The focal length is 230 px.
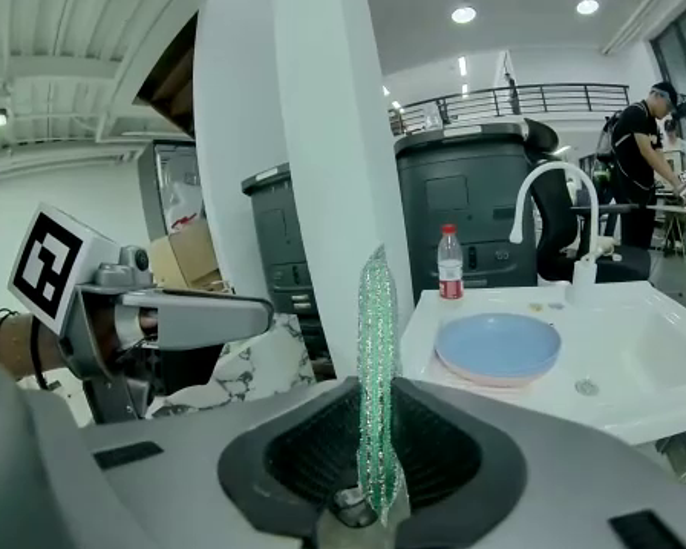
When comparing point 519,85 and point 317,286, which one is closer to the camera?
point 317,286

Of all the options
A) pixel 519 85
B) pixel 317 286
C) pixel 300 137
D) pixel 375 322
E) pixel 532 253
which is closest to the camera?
pixel 375 322

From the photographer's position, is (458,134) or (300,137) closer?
(300,137)

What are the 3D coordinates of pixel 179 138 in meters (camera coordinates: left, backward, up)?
(1.330, -1.511, 1.047)

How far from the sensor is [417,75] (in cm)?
426.7

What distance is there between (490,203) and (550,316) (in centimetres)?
46.3

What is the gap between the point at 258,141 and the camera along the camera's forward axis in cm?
119.5

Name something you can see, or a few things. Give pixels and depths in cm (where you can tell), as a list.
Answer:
- blue plate (498, 347): 40.5 cm
- white washstand (650, 385)
- green scrubber (377, 362): 11.1 cm

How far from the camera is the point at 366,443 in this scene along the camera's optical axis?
99mm

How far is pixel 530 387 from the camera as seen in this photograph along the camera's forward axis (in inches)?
11.14

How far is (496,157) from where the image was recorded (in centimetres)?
65.9

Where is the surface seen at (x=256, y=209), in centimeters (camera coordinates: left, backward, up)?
(42.3, -107.7, 31.0)

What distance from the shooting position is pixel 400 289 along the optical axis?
63.8 centimetres

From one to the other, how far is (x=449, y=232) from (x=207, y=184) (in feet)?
3.97

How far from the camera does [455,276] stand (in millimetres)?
534

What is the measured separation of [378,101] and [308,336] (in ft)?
3.58

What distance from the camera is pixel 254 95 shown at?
3.655ft

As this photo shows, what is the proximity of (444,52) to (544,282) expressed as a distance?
6.00m
